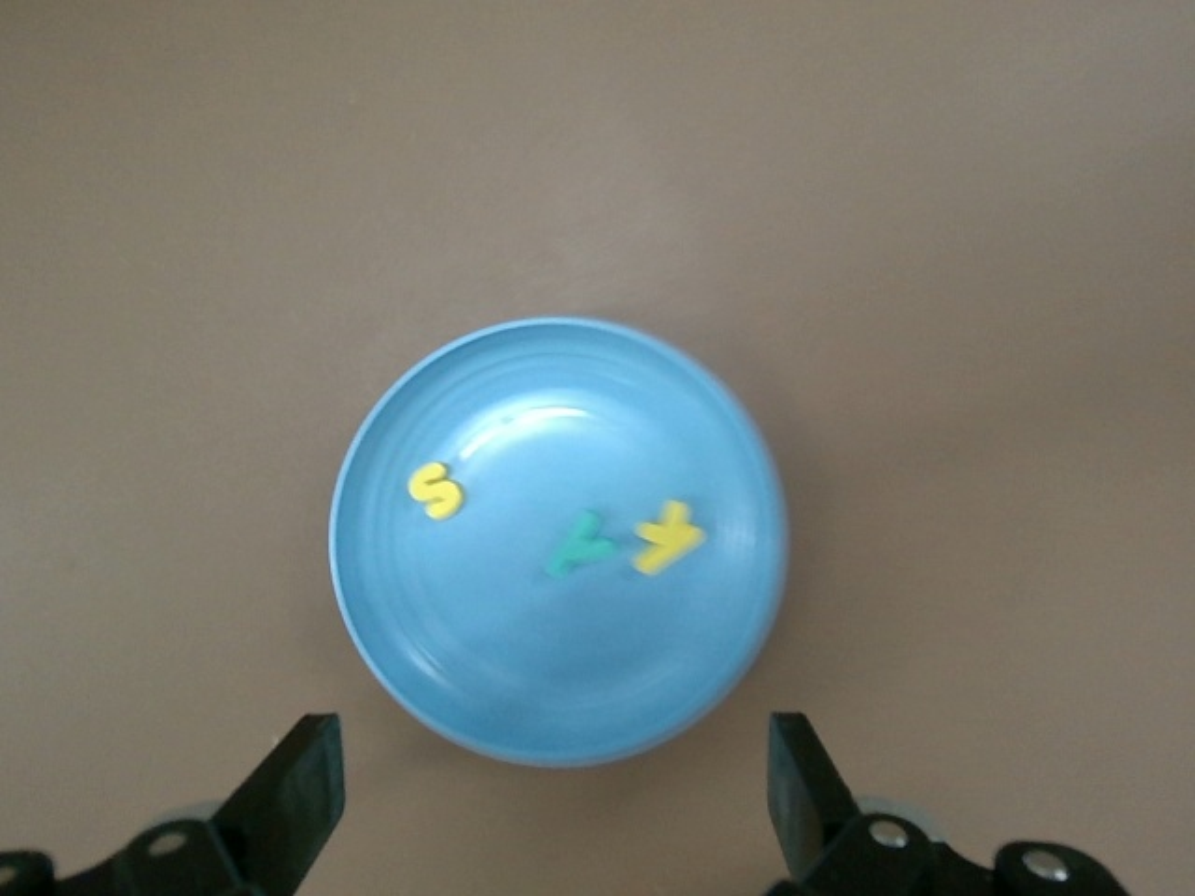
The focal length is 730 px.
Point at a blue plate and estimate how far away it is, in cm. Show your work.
Pixel: (561, 392)
Edge pixels: (370, 666), (748, 415)
Span in the image = sqrt((748 - 370)^2 + (666 - 415)^2) = 454 px
True span ≈ 19.8 cm
Depth = focal length * true span / span in the image = 730 * 19.8 / 454 = 31.8 cm
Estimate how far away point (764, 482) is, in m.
0.319
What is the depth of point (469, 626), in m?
0.332
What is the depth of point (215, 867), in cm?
9.7
